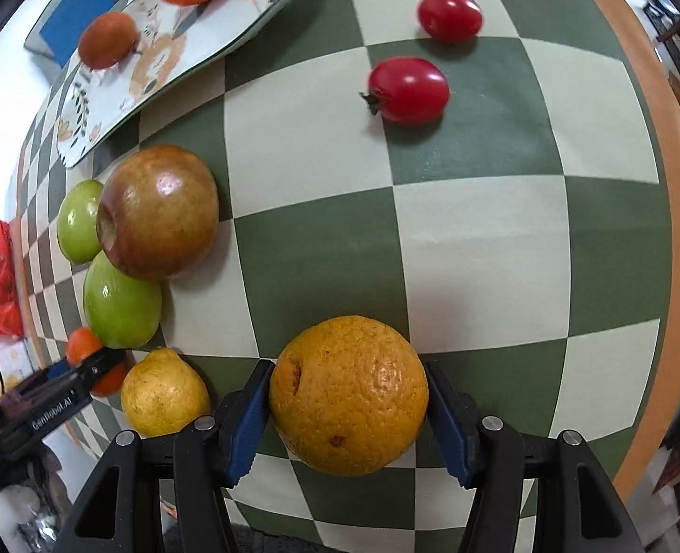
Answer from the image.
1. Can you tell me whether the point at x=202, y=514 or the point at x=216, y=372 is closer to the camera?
the point at x=202, y=514
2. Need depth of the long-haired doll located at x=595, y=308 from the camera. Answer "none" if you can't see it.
none
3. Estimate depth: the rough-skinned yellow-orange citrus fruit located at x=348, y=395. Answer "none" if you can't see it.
7.8 cm
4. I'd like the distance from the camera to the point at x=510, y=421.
12.2 cm
